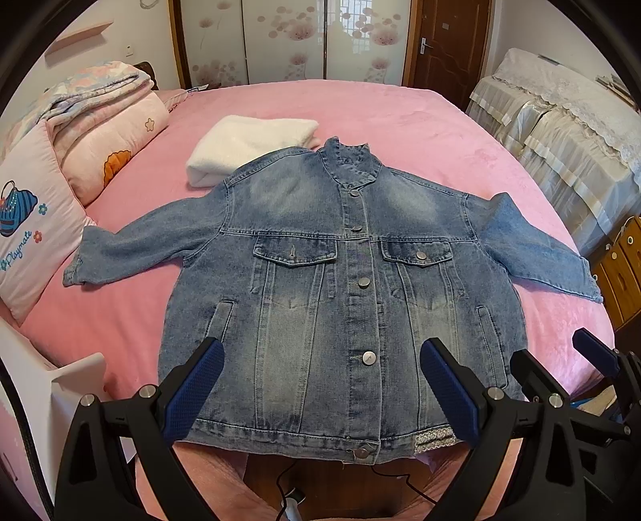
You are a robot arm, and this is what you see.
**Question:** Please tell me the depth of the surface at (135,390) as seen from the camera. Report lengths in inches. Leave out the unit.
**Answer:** 9.4

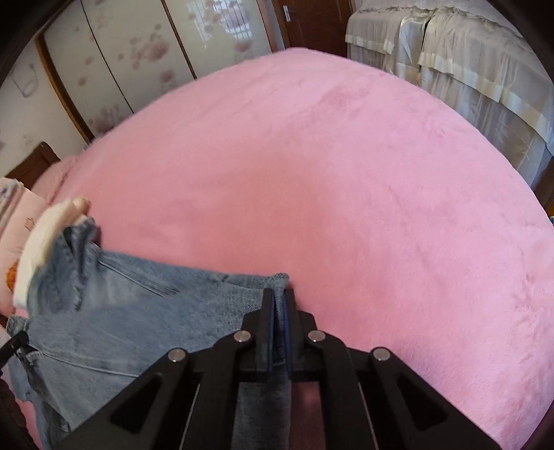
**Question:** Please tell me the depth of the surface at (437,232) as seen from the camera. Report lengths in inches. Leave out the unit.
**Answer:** 5.1

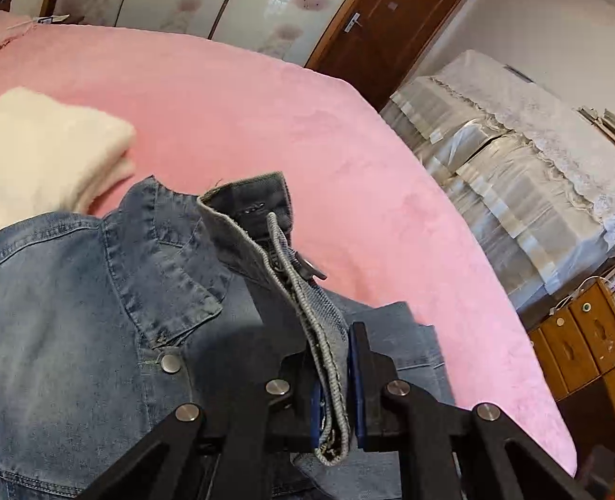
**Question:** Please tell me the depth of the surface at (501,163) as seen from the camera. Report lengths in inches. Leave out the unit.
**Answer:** 38.5

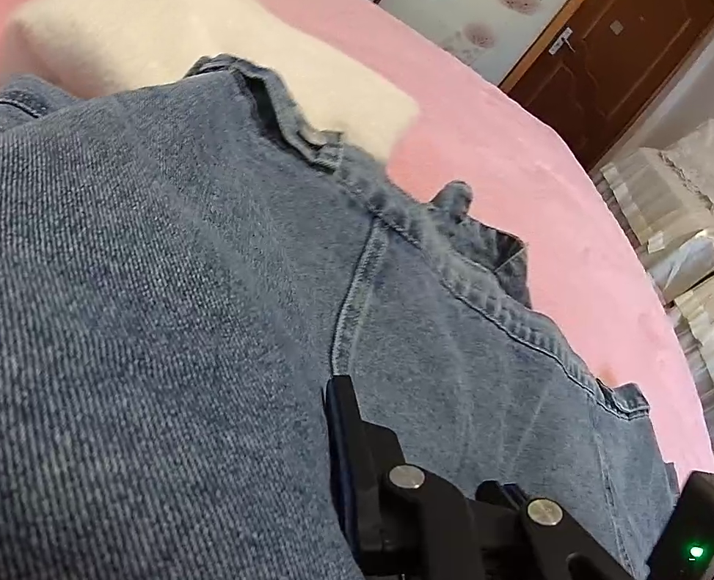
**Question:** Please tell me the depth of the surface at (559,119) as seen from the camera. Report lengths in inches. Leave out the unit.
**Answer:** 97.5

